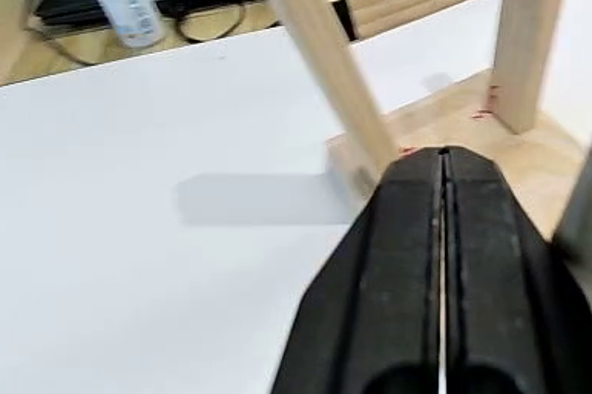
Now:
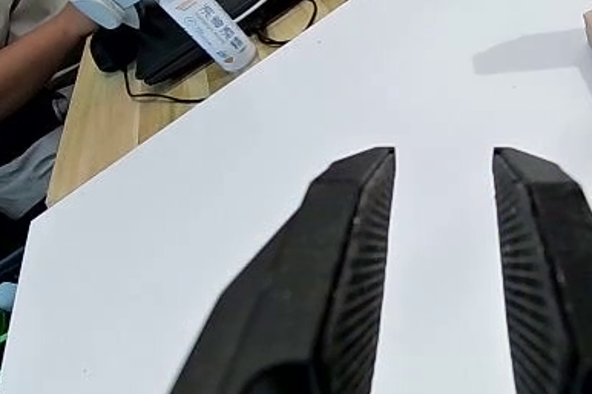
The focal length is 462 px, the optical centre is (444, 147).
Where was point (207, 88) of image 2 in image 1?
[100, 53]
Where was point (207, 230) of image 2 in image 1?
[20, 210]
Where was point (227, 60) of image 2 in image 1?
[130, 35]
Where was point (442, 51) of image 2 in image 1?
[322, 124]
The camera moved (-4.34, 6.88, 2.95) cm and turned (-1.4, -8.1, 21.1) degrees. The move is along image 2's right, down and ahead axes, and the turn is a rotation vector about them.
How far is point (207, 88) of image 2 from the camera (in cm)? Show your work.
Same point in image 1: (100, 53)
Lens distortion: small
Corrected for the turn = (100, 53) rotated by (1.4, 8.1, -21.1) degrees = (180, 158)
Shift in y = 158 - 88 = 70 px
Pixels from centre = 158 - 147 = 11 px
Depth = (focal length × move down - pixels from centre × move ahead) / shift = (462 × 6.88 - 11 × 2.95) / 70 = (3178.56 - 32.45) / 70 = 3146.11 / 70 = 44.9 cm
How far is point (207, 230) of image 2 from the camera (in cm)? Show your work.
Same point in image 1: (20, 210)
Lens distortion: small
Corrected for the turn = (20, 210) rotated by (1.4, 8.1, -21.1) degrees = (170, 314)
Shift in y = 314 - 230 = 84 px
Pixels from centre = 314 - 147 = 167 px
Depth = (focal length × move down - pixels from centre × move ahead) / shift = (462 × 6.88 - 167 × 2.95) / 84 = (3178.56 - 492.65) / 84 = 2685.91 / 84 = 32.0 cm
